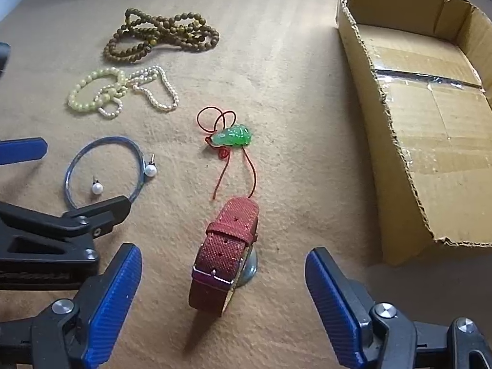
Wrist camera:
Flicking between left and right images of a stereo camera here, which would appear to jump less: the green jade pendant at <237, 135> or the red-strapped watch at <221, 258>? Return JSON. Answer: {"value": "the green jade pendant"}
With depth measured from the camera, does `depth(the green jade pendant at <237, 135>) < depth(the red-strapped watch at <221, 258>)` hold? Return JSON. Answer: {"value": "no"}
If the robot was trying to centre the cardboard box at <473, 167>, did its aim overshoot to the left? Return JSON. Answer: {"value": "yes"}
